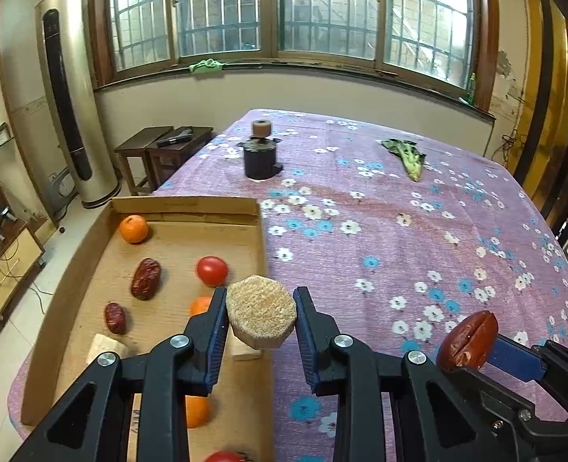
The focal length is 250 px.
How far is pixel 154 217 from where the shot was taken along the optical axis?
0.297 m

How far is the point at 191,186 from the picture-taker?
0.374m

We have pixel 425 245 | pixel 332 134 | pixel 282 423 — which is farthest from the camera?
pixel 332 134

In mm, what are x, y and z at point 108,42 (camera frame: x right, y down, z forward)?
(-1304, -1473, 1126)

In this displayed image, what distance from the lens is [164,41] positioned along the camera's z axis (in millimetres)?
1244

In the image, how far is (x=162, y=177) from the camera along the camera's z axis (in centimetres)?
137.3

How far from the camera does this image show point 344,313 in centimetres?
23.4

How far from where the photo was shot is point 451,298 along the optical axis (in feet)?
0.800

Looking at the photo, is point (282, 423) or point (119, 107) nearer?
point (282, 423)

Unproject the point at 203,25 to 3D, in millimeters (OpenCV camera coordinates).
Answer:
(-490, -1372, 1162)

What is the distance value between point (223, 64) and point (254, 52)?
209mm

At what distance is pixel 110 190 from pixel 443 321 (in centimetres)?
211.6

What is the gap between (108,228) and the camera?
264mm

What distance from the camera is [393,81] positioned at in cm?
104.9

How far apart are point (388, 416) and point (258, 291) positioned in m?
0.169

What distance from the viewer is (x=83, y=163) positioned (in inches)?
51.28

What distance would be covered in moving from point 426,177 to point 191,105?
1.417 m

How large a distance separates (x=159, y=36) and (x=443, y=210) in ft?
6.546

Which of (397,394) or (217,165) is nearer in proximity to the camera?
(397,394)

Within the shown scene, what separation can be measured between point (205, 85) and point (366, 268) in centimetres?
144.2

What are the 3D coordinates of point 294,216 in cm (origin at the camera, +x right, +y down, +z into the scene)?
(1.4, -2.0, 34.2)

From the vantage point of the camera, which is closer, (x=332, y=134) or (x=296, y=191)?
(x=296, y=191)

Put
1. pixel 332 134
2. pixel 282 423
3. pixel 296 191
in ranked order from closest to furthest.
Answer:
pixel 282 423 < pixel 296 191 < pixel 332 134
